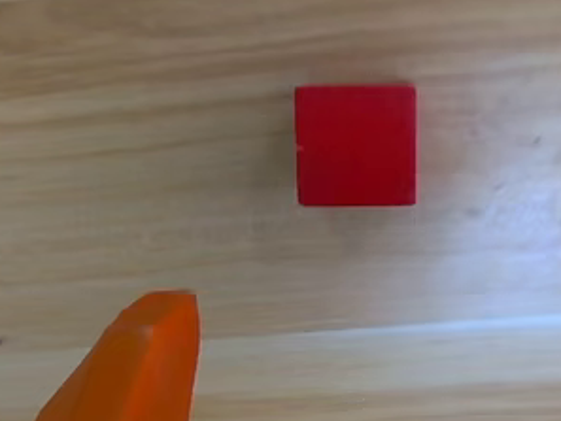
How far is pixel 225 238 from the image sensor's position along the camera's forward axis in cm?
30.3

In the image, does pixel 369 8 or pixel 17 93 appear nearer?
pixel 369 8

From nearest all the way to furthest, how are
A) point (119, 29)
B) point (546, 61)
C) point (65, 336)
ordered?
point (546, 61) < point (119, 29) < point (65, 336)

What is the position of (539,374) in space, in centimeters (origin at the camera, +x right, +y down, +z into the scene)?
(10.6, 6.7, 29.2)

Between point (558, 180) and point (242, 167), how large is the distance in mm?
123

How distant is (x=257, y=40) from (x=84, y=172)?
0.285 feet

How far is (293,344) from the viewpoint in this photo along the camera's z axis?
0.305 m

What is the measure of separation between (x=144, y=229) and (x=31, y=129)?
59mm

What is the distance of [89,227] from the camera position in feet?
1.018

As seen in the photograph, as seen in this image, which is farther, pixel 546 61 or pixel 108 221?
pixel 108 221

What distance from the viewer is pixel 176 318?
0.420 feet

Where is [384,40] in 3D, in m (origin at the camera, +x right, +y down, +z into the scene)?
(0.039, -0.063, 0.281)

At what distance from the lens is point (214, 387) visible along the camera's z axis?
1.028 feet

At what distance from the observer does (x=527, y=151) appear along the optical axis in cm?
27.9

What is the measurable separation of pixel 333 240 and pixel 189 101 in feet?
0.254

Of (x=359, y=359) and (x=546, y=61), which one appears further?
(x=359, y=359)

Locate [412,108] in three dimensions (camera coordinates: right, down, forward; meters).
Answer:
(0.043, -0.033, 0.244)

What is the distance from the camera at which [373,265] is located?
11.62 inches

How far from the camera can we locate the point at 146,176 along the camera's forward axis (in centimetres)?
30.3

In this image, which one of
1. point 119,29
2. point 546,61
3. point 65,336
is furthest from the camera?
point 65,336

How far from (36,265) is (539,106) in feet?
0.691

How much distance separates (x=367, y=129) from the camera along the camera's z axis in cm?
24.6

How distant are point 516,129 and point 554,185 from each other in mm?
27
